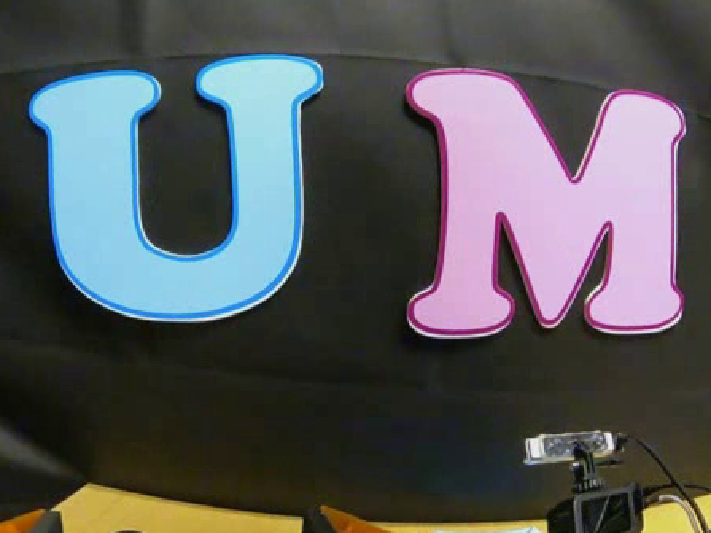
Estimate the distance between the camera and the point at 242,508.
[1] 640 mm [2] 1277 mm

[1]

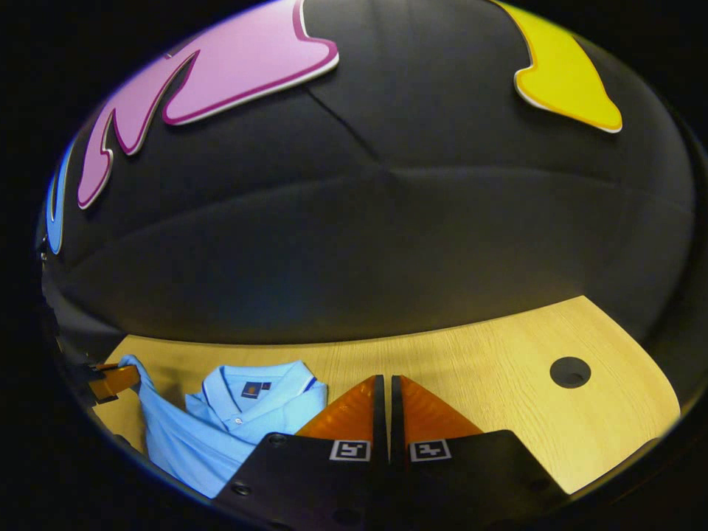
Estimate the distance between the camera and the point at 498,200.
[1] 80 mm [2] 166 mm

[2]

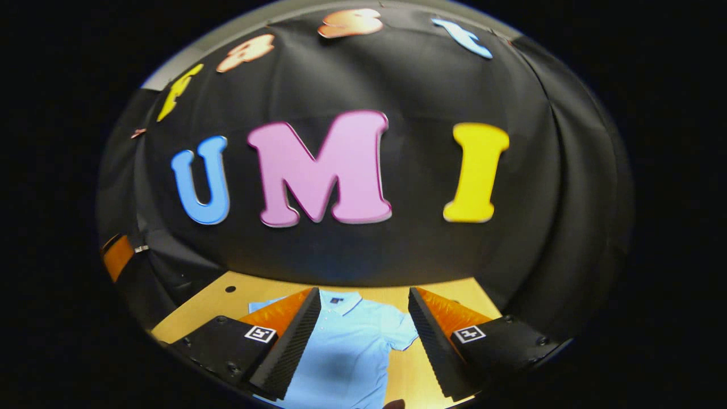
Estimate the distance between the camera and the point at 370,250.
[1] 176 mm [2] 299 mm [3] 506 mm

[3]

